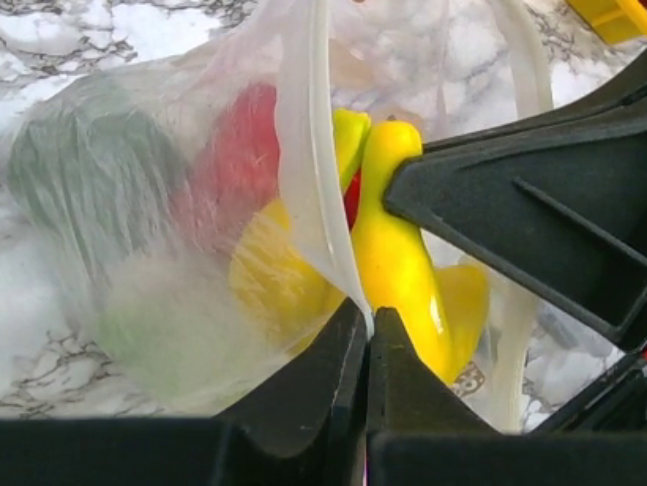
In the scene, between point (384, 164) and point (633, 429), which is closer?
point (384, 164)

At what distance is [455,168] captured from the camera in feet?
0.523

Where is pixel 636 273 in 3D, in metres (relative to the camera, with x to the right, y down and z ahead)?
(0.089, 0.009, 0.167)

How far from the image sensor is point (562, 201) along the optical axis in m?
0.166

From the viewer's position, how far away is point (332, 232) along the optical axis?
128 mm

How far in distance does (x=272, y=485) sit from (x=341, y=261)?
0.084m

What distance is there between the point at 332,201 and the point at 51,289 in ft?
0.808

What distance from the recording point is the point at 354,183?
0.164 metres

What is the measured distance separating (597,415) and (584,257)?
45.9 cm

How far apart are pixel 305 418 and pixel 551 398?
50.8 cm

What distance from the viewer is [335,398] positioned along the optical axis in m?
0.088

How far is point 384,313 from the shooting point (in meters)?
0.134

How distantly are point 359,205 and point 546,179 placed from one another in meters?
0.052

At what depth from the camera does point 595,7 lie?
1.929 ft

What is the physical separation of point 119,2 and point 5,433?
36.9cm

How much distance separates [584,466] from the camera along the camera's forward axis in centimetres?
3.2

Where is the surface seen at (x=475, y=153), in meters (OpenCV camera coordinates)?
(0.040, -0.023, 0.159)

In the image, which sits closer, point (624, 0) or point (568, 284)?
point (568, 284)

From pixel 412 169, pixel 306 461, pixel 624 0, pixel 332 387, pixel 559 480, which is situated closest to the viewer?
pixel 559 480

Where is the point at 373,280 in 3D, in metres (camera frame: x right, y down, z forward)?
(0.013, 0.009, 0.158)

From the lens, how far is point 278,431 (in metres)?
0.075

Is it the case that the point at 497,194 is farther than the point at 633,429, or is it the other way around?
the point at 633,429

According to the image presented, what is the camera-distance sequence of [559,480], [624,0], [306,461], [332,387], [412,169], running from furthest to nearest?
[624,0] → [412,169] → [332,387] → [306,461] → [559,480]
